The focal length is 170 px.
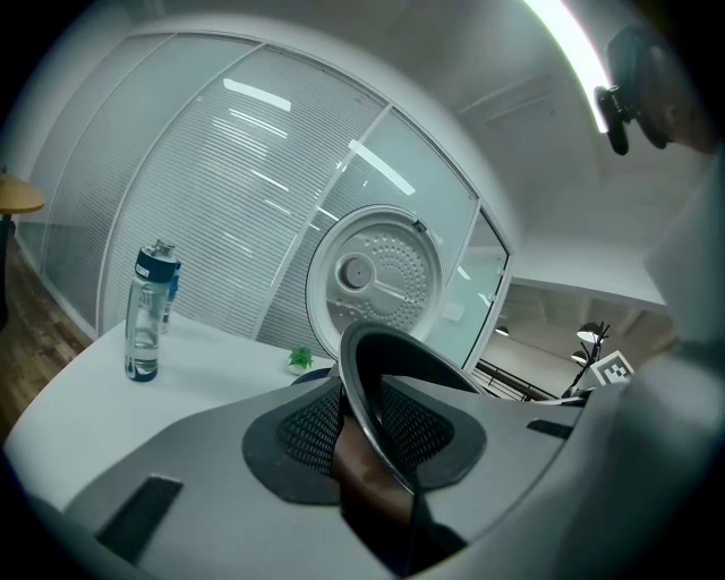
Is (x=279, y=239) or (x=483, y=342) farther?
(x=483, y=342)

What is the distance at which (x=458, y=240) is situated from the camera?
1261 millimetres

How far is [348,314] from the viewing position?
25.0 centimetres

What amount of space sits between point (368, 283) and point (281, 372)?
0.429 meters

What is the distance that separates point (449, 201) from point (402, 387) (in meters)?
1.481

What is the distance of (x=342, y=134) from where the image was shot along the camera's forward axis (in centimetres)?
79.3

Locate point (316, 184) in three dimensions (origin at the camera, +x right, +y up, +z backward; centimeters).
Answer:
(-23.4, 57.8, -80.8)

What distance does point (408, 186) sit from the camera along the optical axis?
101.3 centimetres

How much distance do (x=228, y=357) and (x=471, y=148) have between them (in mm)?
2248

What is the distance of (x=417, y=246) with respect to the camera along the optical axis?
11.52 inches

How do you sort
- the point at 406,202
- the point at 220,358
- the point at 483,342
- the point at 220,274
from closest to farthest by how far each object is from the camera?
the point at 220,358, the point at 220,274, the point at 406,202, the point at 483,342

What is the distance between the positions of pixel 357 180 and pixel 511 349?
6.206 meters

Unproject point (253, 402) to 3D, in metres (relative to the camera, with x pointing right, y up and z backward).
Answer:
(-0.050, -0.052, -0.065)

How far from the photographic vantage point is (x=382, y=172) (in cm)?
93.1

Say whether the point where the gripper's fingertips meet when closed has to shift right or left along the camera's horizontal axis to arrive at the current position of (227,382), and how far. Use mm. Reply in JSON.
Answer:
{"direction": "left", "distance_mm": 322}

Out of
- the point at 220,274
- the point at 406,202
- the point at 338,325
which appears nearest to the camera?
the point at 338,325

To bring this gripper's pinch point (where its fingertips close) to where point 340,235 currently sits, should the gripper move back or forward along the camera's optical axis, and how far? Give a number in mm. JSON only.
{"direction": "forward", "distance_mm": 107}

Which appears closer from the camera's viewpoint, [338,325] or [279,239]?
[338,325]

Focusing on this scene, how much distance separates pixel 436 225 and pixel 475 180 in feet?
2.435

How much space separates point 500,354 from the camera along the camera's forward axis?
434.5 cm

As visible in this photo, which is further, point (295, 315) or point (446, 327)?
point (446, 327)

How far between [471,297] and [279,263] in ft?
5.860

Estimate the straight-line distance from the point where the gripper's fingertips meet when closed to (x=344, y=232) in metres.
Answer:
0.175

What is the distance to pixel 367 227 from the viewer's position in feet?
0.784

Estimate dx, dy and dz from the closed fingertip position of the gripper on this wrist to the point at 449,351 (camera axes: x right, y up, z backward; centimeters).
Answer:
(100.7, -62.7, -167.3)

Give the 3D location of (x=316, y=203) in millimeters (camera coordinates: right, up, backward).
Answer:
(-231, 470, -828)

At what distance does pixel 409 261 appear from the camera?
29.0 centimetres
